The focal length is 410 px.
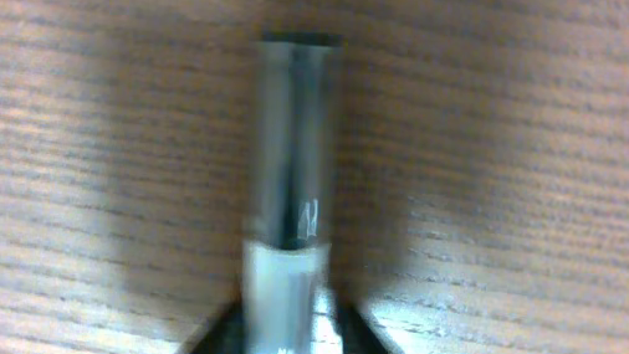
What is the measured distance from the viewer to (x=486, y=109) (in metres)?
0.083

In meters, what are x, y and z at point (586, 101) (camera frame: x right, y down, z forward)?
(0.054, -0.015, 0.083)

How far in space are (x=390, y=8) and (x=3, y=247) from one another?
9.8 cm

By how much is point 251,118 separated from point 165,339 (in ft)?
0.192

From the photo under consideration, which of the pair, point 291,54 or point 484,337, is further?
point 484,337

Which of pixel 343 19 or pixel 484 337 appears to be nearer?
pixel 343 19

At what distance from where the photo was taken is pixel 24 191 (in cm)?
8.3

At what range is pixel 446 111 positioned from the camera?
8.2 cm

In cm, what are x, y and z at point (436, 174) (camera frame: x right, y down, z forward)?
(2.6, 0.0, 8.6)

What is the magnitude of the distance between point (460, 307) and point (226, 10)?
8.3 centimetres

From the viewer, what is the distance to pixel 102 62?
76 mm

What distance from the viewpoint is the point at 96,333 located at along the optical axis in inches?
3.72

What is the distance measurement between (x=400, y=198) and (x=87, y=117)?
67mm

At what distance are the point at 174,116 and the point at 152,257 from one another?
0.108ft

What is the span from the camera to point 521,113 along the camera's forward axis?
0.273 ft

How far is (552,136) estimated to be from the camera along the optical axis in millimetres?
85

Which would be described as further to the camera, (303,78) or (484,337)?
(484,337)

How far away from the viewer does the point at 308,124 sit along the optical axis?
0.078m

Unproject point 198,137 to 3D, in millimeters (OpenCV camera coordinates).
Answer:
(-24, -8, 81)

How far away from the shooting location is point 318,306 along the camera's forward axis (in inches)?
3.72
